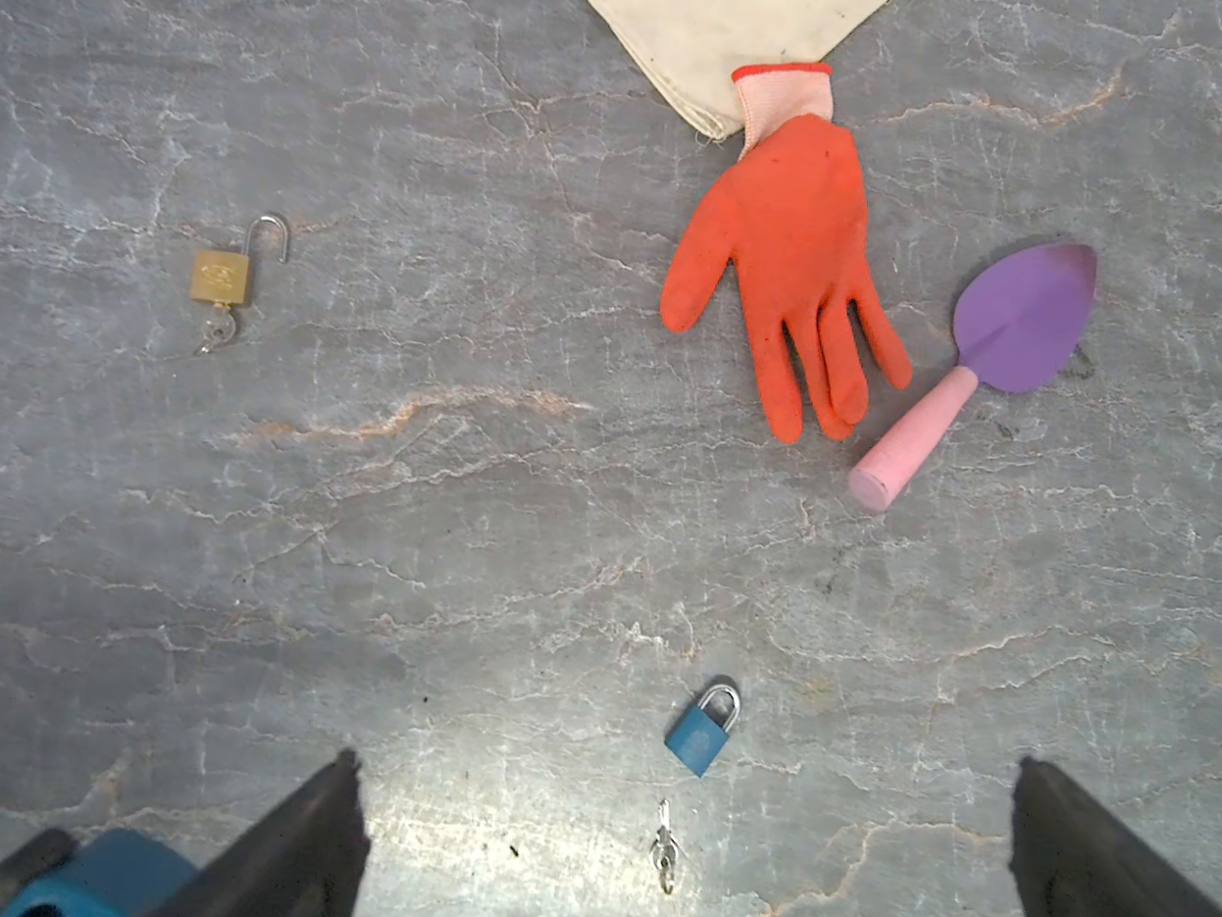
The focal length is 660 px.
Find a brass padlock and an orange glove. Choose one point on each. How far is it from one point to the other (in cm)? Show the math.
Brass padlock: pixel (222, 271), depth ≈ 33.7 cm
Orange glove: pixel (778, 218), depth ≈ 37.1 cm
Offset in the image plane ≈ 29.1 cm
Depth offset = 37.1 − 33.7 = 3.4 cm
Straight-line distance = √(offset in the image plane² + depth offset²) = √(29.1² + 3.4²) = 29.3 cm
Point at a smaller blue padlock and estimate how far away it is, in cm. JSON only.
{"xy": [699, 733], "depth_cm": 33.6}
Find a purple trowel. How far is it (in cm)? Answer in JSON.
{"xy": [1020, 316], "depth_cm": 39.9}
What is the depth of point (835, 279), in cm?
36.9
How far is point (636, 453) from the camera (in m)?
0.36
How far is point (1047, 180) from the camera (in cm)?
42.8
